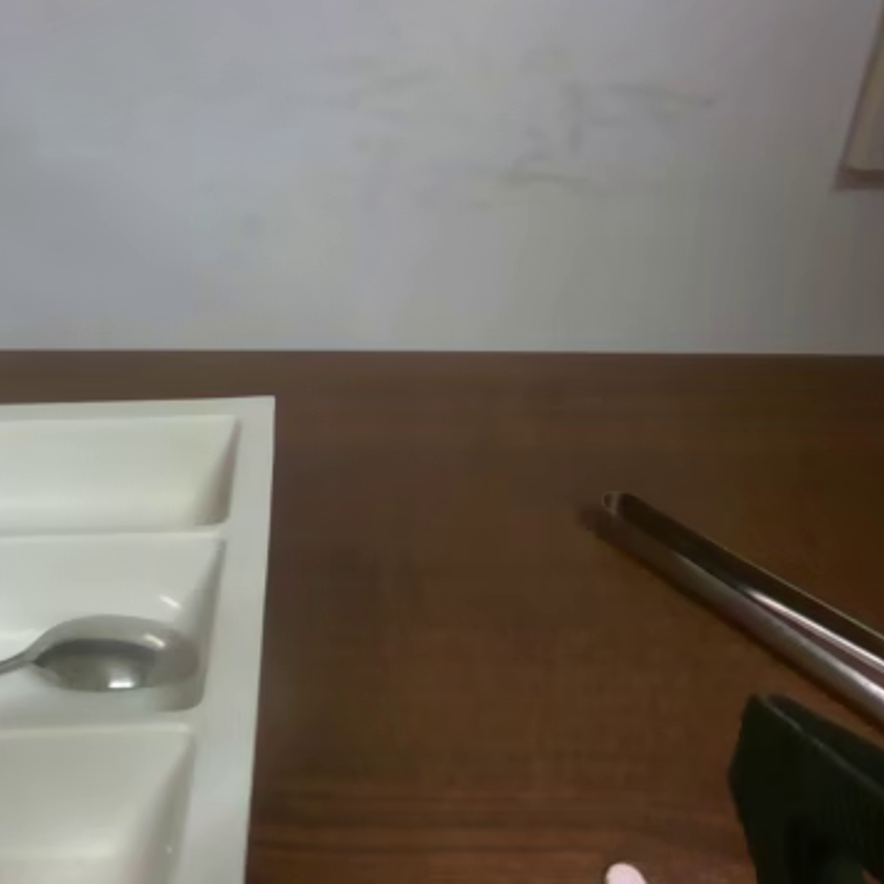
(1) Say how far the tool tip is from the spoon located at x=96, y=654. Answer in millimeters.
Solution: 261
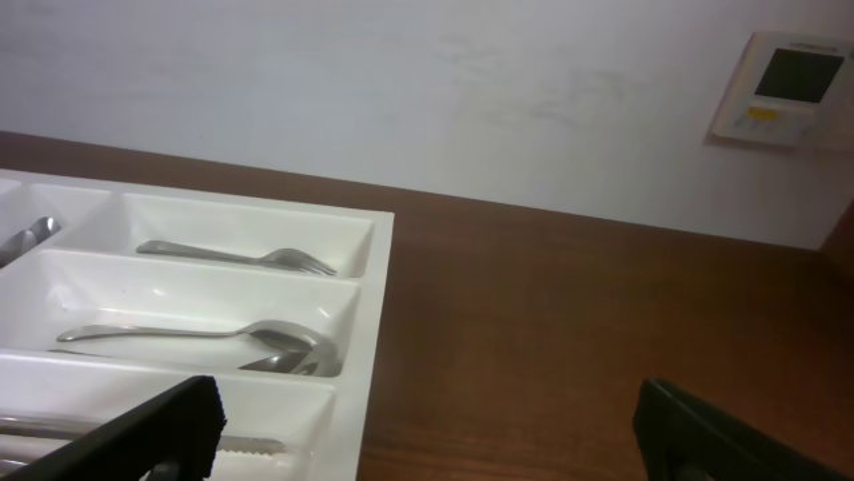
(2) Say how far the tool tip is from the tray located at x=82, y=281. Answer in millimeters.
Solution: 351
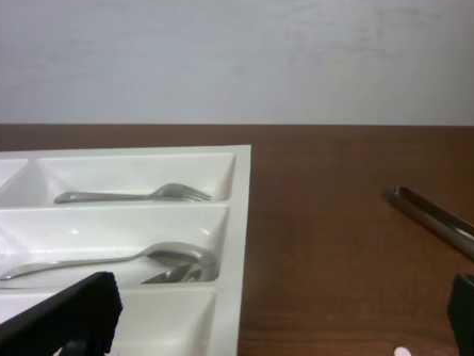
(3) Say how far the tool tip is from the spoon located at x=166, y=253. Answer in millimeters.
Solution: 265
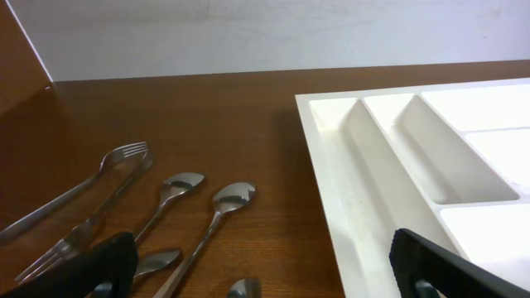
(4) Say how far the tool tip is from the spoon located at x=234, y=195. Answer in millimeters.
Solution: 228
